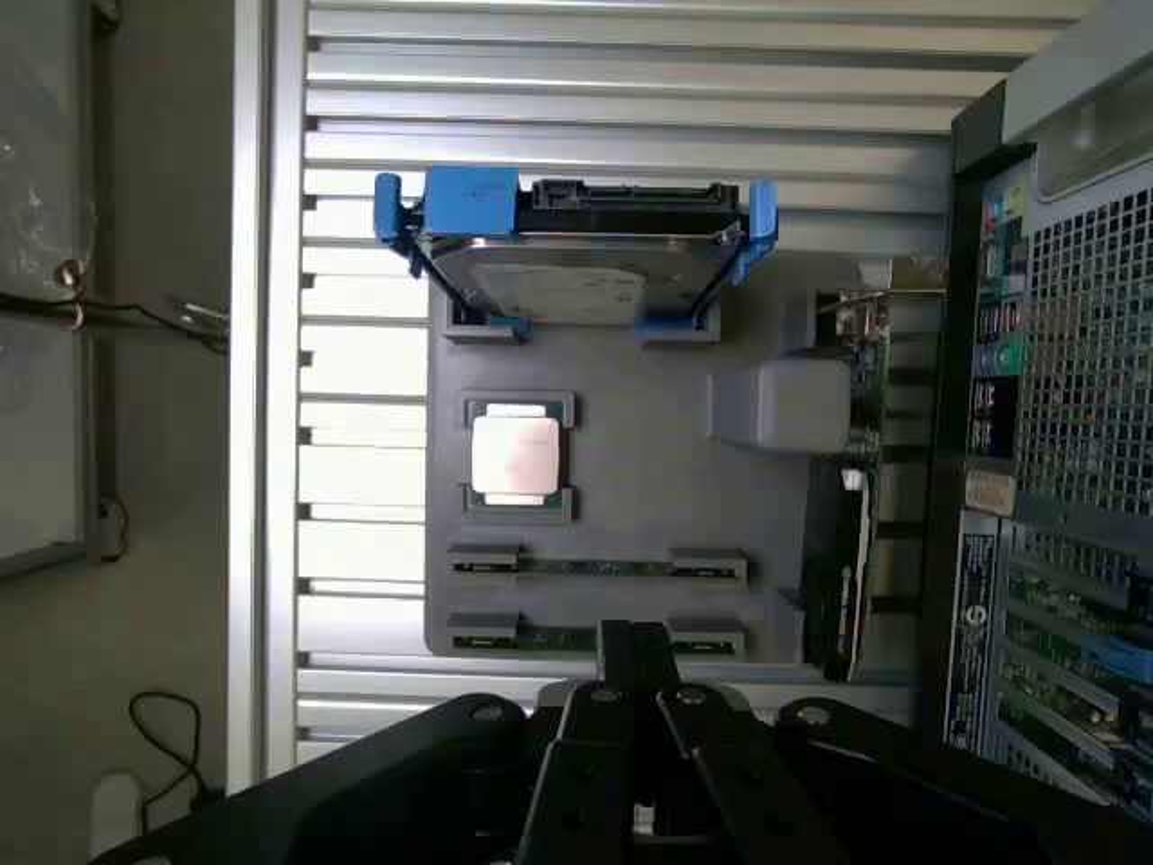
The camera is 36.6 centimeters above the tabletop.
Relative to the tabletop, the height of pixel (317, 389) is 0.0 centimeters.
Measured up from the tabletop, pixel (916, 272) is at 12.7 centimeters.
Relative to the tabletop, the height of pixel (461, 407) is 2.1 centimeters.
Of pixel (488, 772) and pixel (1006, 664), pixel (488, 772) is higher.
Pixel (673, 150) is 0.0 centimeters above the tabletop.
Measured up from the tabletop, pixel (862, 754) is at 27.3 centimeters.
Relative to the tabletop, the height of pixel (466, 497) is 1.9 centimeters.
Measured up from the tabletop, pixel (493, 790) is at 27.0 centimeters.
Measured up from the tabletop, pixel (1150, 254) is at 12.1 centimeters.
